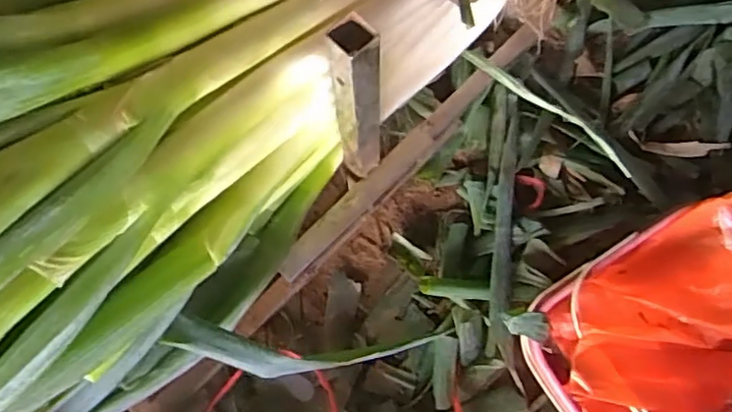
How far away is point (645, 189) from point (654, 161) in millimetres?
53

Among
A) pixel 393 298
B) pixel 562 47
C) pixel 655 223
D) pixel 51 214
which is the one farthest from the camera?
pixel 562 47

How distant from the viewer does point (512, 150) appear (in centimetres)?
79.3

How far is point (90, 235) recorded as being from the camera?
1.053 feet

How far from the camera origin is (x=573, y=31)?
0.868m

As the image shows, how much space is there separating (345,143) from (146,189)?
24.1 centimetres

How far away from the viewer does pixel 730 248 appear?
63.9cm

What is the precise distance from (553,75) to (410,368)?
1.449 feet

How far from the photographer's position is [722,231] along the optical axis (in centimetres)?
64.2

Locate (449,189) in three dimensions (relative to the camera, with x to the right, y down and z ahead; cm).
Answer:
(11.1, -2.2, 83.4)

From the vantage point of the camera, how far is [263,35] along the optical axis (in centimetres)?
38.8

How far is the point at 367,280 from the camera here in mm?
797

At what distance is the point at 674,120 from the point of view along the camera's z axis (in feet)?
2.888

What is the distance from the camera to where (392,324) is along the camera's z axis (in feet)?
2.558

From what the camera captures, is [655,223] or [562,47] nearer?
[655,223]

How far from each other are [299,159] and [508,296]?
1.184 feet

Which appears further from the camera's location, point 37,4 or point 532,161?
point 532,161

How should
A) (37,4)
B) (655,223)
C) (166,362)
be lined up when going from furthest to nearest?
(655,223), (166,362), (37,4)

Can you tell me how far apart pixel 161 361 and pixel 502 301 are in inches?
15.95

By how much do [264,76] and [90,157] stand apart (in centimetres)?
12.6

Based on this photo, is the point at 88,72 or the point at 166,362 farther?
the point at 166,362

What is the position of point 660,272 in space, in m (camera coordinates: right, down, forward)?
(0.329, 0.075, 0.709)

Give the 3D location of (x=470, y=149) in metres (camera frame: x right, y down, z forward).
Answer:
(0.139, -0.075, 0.840)
